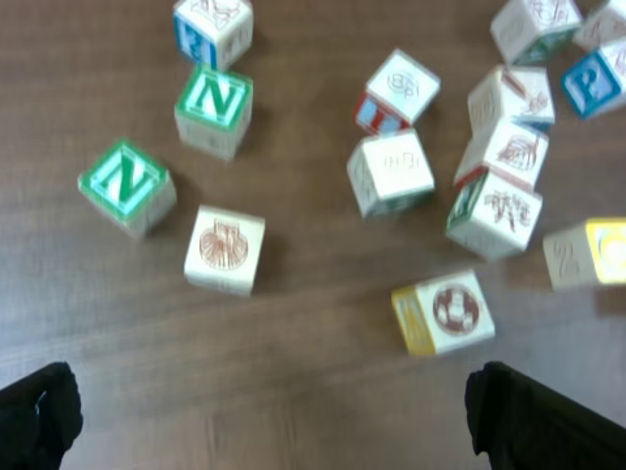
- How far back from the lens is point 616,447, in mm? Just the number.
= 63
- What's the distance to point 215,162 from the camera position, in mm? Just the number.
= 222
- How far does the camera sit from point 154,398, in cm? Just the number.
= 18.7
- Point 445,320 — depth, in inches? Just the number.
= 7.5
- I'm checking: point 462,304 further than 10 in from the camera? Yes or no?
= No
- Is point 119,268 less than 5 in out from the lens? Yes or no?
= No
